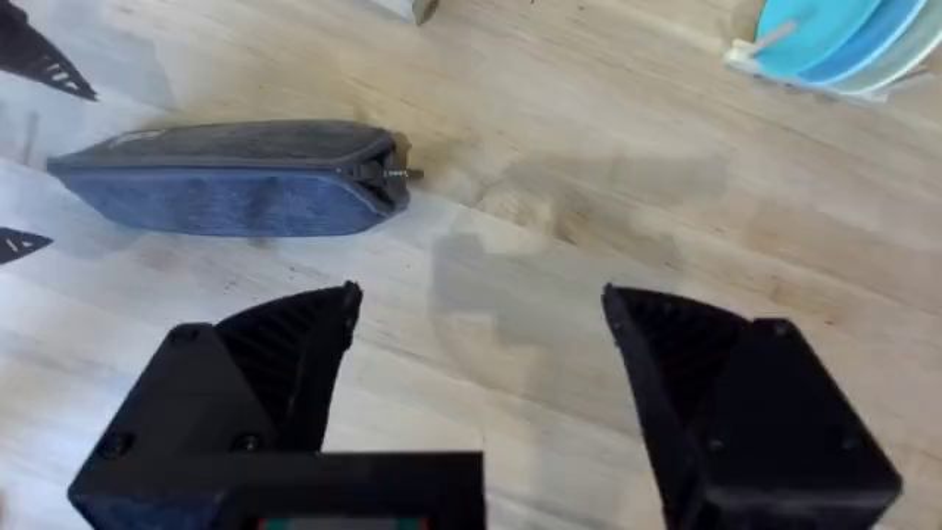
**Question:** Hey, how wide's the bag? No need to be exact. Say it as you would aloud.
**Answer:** nine centimetres

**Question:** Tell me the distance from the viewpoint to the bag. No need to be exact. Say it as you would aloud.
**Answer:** thirty-five centimetres

